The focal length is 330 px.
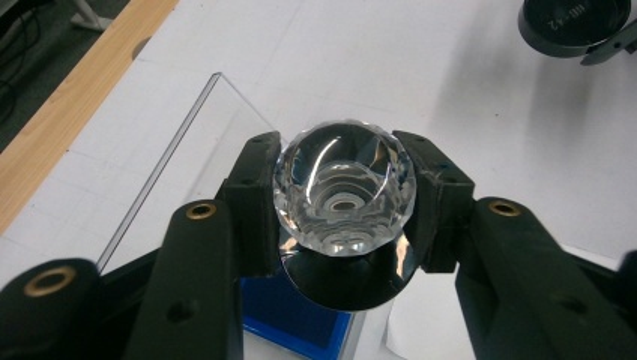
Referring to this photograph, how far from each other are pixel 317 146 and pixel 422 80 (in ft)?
0.741

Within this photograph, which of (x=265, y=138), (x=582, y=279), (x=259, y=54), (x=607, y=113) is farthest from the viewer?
(x=259, y=54)

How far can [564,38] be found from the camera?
0.609ft

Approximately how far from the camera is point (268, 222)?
0.085m

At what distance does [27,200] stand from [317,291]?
13.94 inches

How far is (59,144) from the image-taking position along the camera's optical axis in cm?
34.0

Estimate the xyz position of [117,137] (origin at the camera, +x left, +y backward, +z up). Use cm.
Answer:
(19.1, -30.9, 4.1)

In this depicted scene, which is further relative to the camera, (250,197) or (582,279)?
(250,197)

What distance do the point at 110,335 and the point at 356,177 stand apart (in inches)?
2.74

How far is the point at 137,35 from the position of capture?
0.393 metres

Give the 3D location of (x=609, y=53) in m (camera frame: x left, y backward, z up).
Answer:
(-0.168, -0.186, 0.073)

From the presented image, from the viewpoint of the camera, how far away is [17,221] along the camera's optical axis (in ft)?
0.934

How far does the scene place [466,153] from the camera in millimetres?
253

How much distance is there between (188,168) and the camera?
283mm

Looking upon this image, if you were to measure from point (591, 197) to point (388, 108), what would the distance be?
160mm

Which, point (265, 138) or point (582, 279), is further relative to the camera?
point (265, 138)

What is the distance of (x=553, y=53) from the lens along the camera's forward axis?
0.192 m

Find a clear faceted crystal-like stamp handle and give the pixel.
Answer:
(344,186)
